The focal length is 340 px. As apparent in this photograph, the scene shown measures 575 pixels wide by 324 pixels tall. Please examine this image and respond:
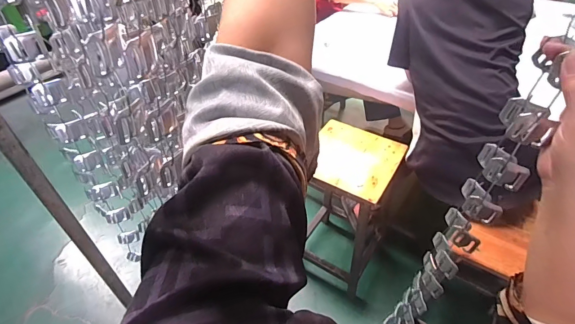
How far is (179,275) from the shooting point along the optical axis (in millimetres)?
156

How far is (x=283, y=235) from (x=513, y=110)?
0.890 feet

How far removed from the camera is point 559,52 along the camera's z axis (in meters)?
0.263

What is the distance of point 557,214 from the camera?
0.938 feet

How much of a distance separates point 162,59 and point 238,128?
9.75 inches

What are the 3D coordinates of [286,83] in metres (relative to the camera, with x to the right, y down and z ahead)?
(0.000, -0.053, 0.233)

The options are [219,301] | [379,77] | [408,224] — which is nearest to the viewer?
[219,301]

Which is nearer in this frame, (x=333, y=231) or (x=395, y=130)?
(x=333, y=231)

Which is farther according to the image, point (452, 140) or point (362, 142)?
point (362, 142)

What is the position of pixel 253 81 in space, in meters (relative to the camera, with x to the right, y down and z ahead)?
(-0.022, -0.051, 0.218)

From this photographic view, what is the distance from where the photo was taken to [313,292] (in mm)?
1457

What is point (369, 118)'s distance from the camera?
2393mm

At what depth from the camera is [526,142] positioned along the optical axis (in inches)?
12.28

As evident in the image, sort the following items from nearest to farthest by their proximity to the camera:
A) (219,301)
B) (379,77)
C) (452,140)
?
(219,301) → (452,140) → (379,77)

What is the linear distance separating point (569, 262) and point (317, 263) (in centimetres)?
117.5

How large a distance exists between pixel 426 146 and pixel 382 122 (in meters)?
1.400

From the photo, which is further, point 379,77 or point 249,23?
point 379,77

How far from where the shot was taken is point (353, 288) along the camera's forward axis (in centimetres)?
143.5

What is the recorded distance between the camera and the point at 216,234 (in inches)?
6.63

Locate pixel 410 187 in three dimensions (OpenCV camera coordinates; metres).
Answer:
(0.524, 0.110, 1.458)

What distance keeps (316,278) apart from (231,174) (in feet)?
4.576

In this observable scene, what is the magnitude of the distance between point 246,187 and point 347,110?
246.7 centimetres

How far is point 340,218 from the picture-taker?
170.5cm
